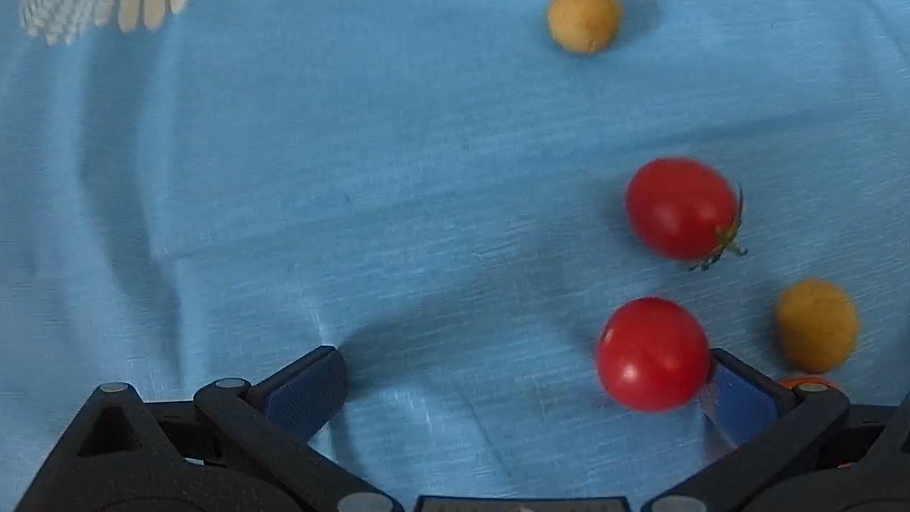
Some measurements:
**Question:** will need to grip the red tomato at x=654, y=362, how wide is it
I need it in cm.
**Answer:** 2.9 centimetres

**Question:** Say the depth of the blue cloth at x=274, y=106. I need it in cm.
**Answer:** 17.1 centimetres

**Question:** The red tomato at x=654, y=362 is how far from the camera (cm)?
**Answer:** 12.7 centimetres

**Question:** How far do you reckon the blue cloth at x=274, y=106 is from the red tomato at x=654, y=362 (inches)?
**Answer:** 5.9 inches

